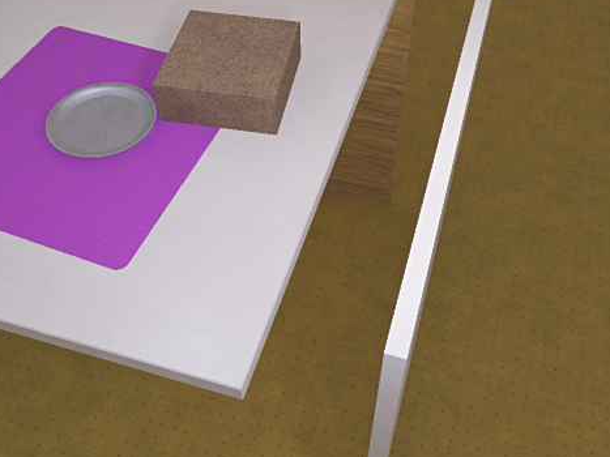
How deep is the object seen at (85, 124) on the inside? 10 millimetres
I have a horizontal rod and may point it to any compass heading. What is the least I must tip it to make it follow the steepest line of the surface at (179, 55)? 0°
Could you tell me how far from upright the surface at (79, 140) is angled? 90°
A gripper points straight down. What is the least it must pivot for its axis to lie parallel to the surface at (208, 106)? 0°
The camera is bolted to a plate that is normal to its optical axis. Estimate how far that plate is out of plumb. 52°
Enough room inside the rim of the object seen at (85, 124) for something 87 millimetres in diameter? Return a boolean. true
